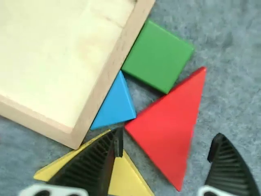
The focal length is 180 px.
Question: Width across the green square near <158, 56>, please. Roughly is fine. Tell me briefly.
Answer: About 3 cm.

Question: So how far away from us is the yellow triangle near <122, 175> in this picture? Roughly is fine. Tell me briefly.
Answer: It's roughly 14 cm from the lens.

